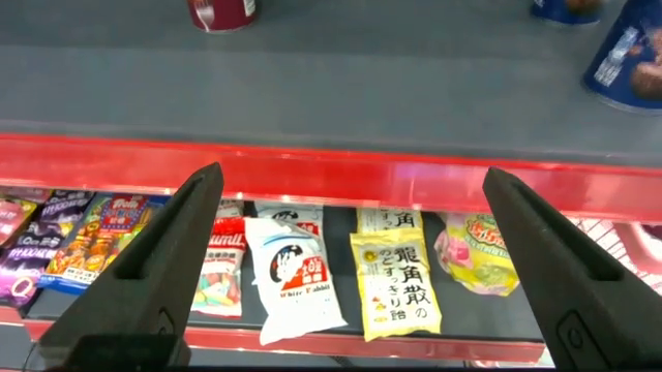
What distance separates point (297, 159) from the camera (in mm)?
201

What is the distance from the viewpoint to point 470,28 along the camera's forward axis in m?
0.300

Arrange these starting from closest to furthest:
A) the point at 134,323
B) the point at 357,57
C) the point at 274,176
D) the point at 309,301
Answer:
the point at 134,323 → the point at 274,176 → the point at 357,57 → the point at 309,301

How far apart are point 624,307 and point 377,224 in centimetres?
50.2

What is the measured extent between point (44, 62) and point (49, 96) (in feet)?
0.187

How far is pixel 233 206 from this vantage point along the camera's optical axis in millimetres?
597

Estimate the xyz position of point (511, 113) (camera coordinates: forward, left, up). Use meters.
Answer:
(0.219, -0.119, 0.051)

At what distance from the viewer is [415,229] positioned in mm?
564

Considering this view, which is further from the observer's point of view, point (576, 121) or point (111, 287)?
point (576, 121)

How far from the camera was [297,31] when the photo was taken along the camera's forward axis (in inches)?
11.63

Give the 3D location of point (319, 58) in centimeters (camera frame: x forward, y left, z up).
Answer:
(26.7, 0.9, 10.5)

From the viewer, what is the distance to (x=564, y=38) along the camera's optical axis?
290mm

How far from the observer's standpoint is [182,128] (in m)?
0.212

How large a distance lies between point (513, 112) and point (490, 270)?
32.6 centimetres

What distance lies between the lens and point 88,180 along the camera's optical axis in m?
0.221

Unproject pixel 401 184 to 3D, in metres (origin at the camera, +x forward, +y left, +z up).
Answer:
(0.201, -0.043, 0.004)

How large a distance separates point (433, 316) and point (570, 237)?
43.3 centimetres

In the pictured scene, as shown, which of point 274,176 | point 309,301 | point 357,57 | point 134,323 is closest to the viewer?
point 134,323

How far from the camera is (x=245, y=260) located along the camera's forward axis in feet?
1.777

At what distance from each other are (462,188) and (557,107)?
0.093 meters

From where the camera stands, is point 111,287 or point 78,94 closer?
point 111,287

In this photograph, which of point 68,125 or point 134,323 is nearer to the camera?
point 134,323

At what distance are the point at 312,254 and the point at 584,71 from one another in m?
0.376
